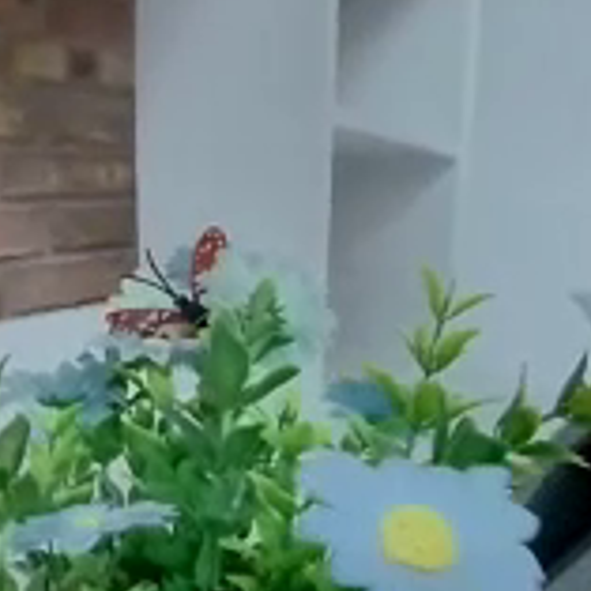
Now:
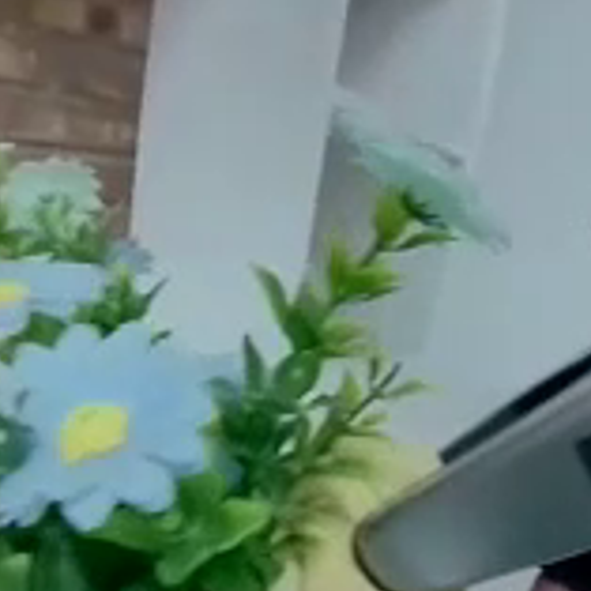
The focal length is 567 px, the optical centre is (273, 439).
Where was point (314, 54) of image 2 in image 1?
[308, 76]
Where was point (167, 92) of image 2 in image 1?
[160, 130]
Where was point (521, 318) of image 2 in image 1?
[535, 307]
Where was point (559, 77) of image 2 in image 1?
[541, 65]
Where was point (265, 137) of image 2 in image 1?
[268, 166]
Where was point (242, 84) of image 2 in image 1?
[238, 115]
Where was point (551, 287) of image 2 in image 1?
[561, 274]
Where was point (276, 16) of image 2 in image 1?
[264, 44]
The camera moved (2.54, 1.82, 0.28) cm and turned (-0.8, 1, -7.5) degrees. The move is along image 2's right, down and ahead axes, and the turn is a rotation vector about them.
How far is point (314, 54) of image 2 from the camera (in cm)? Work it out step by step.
Same point in image 1: (308, 76)
Lens distortion: too large to triangulate
Estimated depth ≈ 39.2 cm
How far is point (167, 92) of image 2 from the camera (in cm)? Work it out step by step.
Same point in image 1: (160, 130)
Lens distortion: too large to triangulate
Estimated depth ≈ 50.1 cm
